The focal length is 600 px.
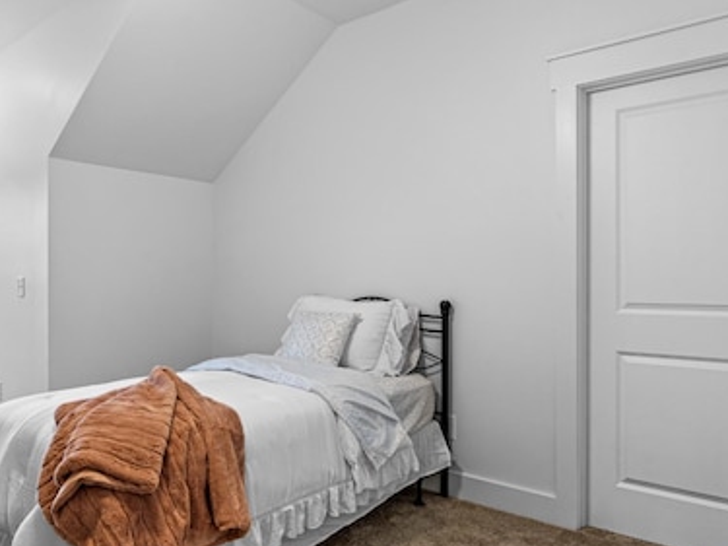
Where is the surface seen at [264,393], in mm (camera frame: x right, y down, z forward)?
(-388, 468, 2267)

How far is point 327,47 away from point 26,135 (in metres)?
1.92

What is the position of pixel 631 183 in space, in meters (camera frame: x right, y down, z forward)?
(1.12, -0.37, 2.69)

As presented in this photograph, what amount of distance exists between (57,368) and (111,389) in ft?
4.60

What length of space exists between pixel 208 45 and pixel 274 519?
8.46ft

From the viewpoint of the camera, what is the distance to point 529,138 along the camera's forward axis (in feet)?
9.43

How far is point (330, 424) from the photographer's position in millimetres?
2268

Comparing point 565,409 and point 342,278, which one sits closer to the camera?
point 565,409

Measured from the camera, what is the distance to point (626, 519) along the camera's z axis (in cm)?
266

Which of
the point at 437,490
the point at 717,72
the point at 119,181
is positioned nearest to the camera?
the point at 717,72

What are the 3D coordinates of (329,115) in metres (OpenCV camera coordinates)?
(-0.22, -0.93, 3.61)

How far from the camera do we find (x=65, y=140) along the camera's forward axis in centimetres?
330

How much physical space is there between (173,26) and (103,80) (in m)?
0.48

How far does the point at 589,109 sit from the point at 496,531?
74.7 inches

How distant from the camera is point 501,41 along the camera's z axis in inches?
117

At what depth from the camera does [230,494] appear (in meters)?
1.69

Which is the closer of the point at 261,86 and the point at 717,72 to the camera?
the point at 717,72

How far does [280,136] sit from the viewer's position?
386cm

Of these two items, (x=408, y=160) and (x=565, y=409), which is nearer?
(x=565, y=409)

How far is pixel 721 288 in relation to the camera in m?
2.49

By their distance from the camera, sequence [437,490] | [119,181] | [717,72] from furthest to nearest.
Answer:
[119,181] > [437,490] > [717,72]

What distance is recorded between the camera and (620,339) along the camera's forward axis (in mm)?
2702

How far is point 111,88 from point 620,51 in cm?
250
